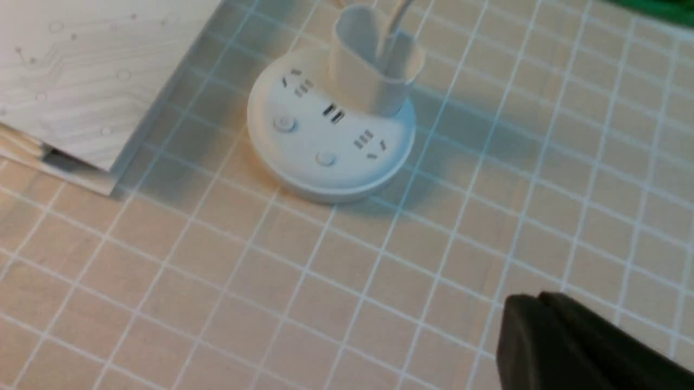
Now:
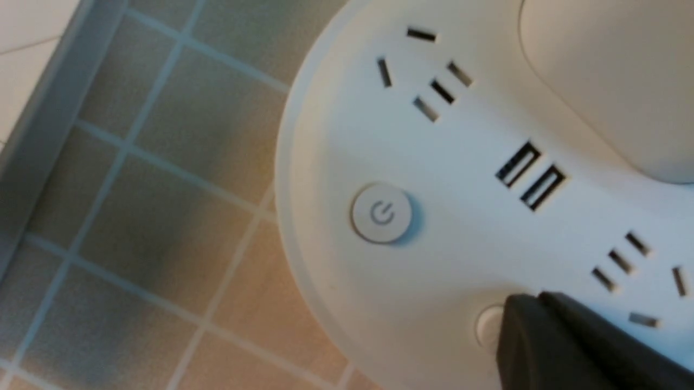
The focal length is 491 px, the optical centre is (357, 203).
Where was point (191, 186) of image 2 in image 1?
[211, 127]
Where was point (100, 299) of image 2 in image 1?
[172, 168]
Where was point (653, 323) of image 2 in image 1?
[376, 157]
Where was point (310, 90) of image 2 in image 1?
[261, 85]
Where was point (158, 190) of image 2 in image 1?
[198, 128]
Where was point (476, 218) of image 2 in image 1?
[315, 125]
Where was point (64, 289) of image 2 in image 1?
[157, 163]
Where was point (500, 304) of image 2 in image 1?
[323, 151]
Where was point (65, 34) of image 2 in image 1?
[181, 64]
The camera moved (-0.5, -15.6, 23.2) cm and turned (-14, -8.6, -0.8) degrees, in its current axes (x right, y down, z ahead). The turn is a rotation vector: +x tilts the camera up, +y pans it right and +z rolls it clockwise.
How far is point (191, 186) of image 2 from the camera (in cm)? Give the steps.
In image 1: (211, 127)
Lens distortion: small
With the camera's turn undone = (211, 127) rotated by (14, 8.6, 0.8) degrees = (283, 0)
Disparity in y = 0 - 186 = -186 px
Pixels from centre = 0 - 203 = -203 px
Depth = (focal length × move down - pixels from centre × move ahead) / disparity = (491 × (-15.6) - (-203) × 23.2) / (-186) = (-7659.6 - (-4709.6)) / (-186) = -2950 / (-186) = 15.9 cm
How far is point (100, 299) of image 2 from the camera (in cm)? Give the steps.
In image 1: (172, 168)
Lens distortion: small
With the camera's turn undone = (172, 168) rotated by (14, 8.6, 0.8) degrees = (247, 45)
Disparity in y = 45 - 299 = -254 px
Pixels from centre = 45 - 203 = -158 px
Depth = (focal length × move down - pixels from centre × move ahead) / disparity = (491 × (-15.6) - (-158) × 23.2) / (-254) = (-7659.6 - (-3665.6)) / (-254) = -3994 / (-254) = 15.7 cm
